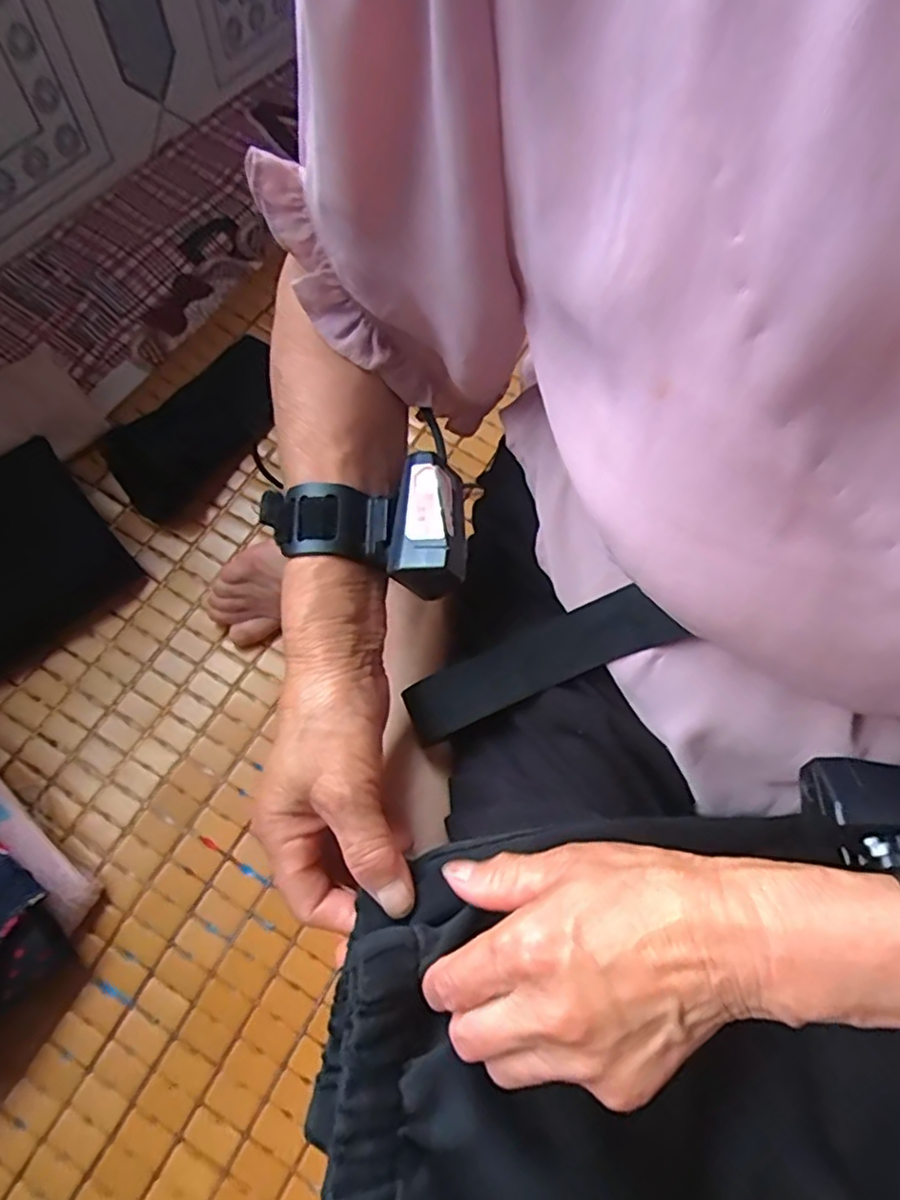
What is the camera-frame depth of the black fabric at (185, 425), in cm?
58.3
